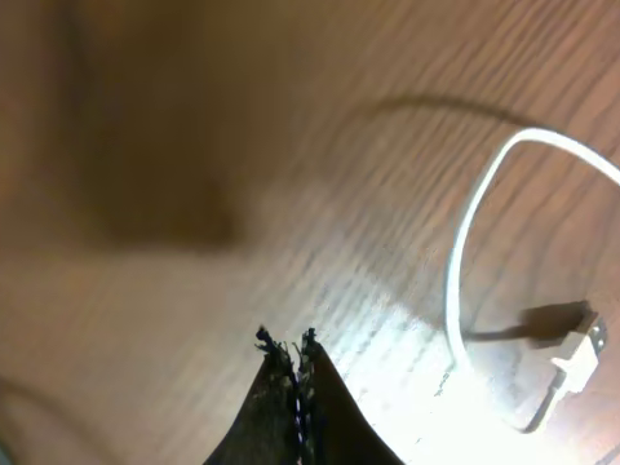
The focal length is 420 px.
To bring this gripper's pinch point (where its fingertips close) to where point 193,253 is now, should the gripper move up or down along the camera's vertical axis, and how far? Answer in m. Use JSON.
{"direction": "up", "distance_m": 0.028}

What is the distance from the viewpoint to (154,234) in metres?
0.123

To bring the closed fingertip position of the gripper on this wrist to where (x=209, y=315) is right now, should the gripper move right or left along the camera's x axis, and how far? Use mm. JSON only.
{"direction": "left", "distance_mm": 26}

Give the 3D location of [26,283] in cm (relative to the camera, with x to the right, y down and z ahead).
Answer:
(-8.6, 1.5, 12.1)

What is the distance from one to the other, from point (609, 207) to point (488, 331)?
0.185 ft

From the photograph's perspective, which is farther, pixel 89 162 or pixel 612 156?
pixel 612 156

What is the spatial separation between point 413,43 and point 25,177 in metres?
0.119

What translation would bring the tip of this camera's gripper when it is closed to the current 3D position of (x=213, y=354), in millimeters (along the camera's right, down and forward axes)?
(-25, 5, 39)

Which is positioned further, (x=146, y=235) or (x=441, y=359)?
(x=441, y=359)

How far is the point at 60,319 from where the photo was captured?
124 mm

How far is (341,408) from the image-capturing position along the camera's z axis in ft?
0.217

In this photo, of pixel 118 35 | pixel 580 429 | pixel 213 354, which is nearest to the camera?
pixel 118 35

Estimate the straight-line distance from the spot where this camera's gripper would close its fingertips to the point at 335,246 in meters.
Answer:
0.050

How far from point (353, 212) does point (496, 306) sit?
0.197ft

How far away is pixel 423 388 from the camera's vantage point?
147mm

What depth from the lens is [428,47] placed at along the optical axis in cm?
12.4

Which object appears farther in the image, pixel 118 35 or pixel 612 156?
pixel 612 156

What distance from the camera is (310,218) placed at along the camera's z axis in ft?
0.426

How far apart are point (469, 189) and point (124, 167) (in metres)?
0.105

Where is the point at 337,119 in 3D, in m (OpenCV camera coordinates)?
(0.008, -0.033, 0.125)

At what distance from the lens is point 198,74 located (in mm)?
116

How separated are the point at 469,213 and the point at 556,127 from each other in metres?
0.038

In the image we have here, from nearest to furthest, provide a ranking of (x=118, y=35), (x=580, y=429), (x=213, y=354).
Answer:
(x=118, y=35)
(x=213, y=354)
(x=580, y=429)

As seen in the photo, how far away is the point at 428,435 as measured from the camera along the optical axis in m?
0.152

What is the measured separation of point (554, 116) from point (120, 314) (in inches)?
5.85

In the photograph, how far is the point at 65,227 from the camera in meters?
0.119

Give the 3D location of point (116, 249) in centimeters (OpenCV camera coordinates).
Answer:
(-5.8, 0.5, 12.3)
